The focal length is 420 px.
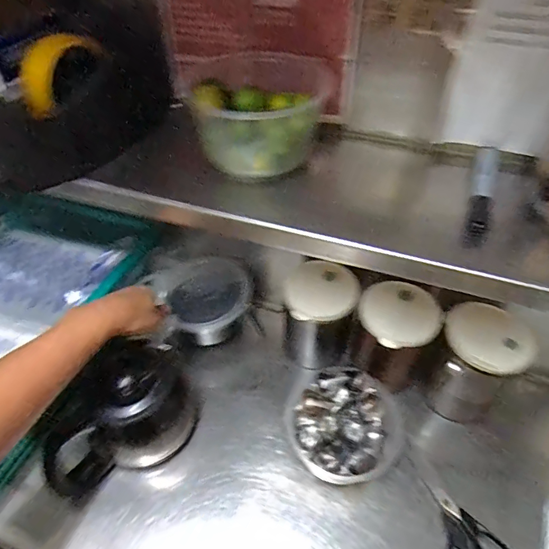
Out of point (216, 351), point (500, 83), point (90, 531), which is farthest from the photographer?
point (216, 351)

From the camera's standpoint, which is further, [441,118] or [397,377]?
[397,377]

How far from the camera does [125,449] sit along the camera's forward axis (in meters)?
0.54

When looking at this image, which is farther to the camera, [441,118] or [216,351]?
[216,351]

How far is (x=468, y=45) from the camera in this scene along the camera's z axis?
1.200 feet

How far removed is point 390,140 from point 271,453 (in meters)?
0.42

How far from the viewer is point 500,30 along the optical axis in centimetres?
35.2

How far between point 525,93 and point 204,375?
0.54 meters

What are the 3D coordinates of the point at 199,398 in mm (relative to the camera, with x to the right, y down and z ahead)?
(-104, 172, 578)

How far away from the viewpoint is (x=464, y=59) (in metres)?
0.37

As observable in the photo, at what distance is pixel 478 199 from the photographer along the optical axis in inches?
14.73

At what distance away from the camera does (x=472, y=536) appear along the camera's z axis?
0.48 m

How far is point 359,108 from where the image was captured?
0.44 metres

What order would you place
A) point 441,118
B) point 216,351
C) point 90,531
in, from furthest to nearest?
point 216,351 > point 90,531 > point 441,118

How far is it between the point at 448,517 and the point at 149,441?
380mm

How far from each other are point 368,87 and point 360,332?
0.31 m

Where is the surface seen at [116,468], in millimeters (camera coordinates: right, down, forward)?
(-202, 247, 531)

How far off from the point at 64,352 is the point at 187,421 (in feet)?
0.77

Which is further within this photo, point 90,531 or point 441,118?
point 90,531

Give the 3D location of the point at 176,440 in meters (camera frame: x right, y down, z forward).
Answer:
(-0.132, 0.224, 0.561)

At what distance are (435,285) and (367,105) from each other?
0.26 meters

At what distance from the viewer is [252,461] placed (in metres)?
0.56

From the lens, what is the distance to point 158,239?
678mm
